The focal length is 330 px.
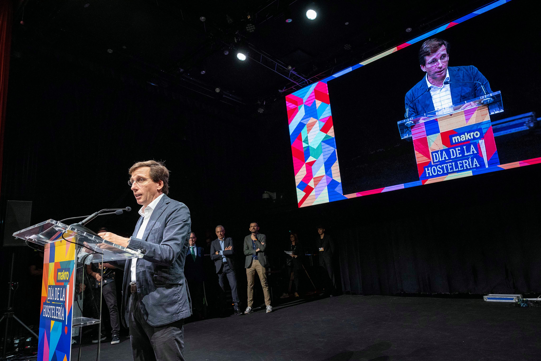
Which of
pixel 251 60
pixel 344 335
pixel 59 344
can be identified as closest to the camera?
pixel 59 344

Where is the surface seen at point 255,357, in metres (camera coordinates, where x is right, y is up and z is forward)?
(-0.15, -1.81, 3.41)

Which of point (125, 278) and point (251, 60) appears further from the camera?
point (251, 60)

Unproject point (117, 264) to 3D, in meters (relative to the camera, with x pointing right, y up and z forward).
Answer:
(-0.90, -0.49, 1.96)

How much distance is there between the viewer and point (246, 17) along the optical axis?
5.86 meters

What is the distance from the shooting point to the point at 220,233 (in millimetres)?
6488

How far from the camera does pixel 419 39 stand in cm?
596

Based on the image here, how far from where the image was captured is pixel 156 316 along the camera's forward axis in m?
1.62

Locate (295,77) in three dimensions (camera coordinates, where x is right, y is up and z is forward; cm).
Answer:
(59, 243, 791)

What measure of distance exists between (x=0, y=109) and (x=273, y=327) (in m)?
4.73

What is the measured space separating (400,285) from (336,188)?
237 cm

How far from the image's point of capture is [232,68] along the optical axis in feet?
24.9

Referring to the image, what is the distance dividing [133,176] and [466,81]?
5.43 meters

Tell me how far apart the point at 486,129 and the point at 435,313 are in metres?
2.84

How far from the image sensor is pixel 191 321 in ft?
20.1

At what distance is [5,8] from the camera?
4.71 m

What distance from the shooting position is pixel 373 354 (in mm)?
3176

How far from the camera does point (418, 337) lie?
3.63 metres

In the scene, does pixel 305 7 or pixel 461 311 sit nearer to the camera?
pixel 461 311

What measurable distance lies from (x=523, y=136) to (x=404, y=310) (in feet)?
10.2

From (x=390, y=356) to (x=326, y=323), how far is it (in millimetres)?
1723

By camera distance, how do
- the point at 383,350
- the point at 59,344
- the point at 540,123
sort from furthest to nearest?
1. the point at 540,123
2. the point at 383,350
3. the point at 59,344

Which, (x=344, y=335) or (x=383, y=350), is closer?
(x=383, y=350)
